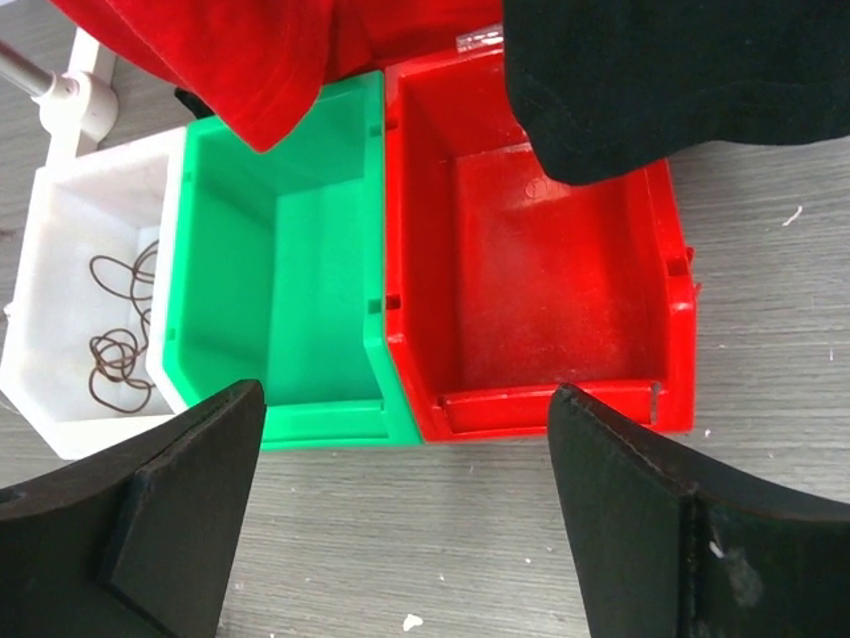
1. To find the white bin seen at column 75, row 212 in a copy of this photo flipped top-to-bottom, should you look on the right or left?
A: right
B: left
B
2. Suppose the picture is shown in a mirror. Does the white bin seen at column 75, row 212 then appear on the left?
A: no
B: yes
A
